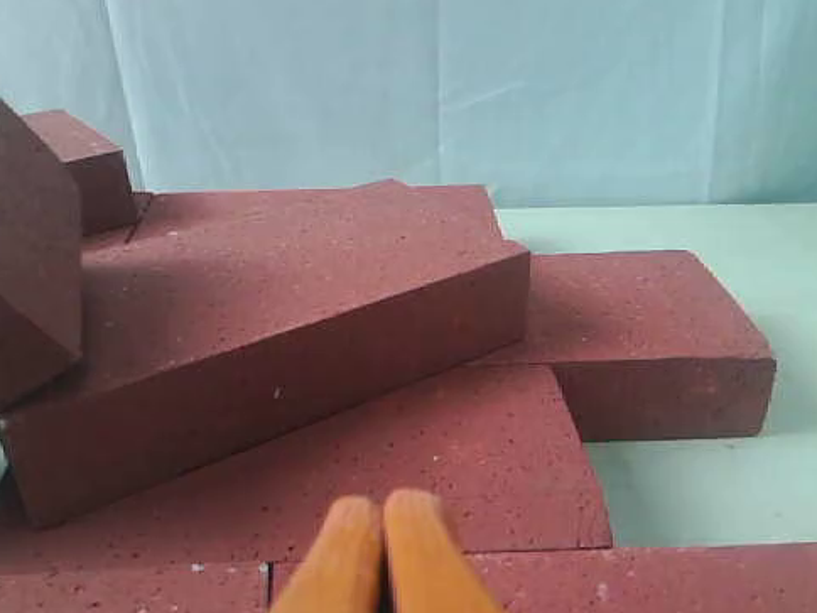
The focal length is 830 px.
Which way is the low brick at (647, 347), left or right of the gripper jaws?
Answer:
Right.
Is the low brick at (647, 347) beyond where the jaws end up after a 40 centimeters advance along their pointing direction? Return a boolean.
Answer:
False
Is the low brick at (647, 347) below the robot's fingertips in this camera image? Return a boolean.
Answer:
False.
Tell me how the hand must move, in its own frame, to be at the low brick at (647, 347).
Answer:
Right: 13.0 centimeters / down: 7.6 centimeters / forward: 27.9 centimeters.
